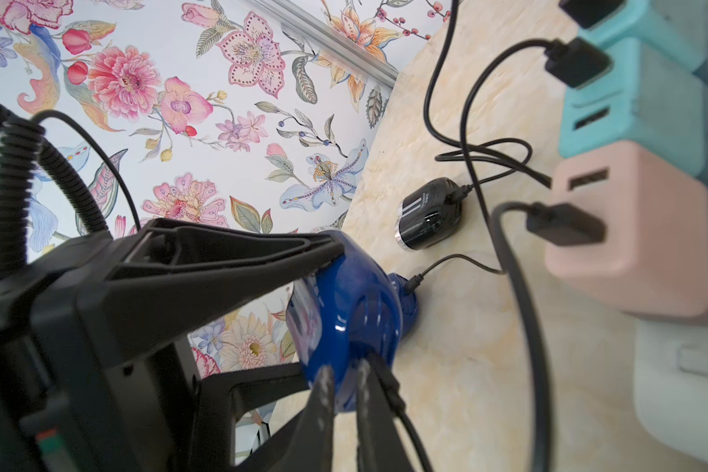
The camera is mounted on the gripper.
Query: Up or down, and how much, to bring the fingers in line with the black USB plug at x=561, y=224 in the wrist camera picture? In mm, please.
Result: 46 up
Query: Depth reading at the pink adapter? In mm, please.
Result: 82
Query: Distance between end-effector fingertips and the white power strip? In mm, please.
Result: 104
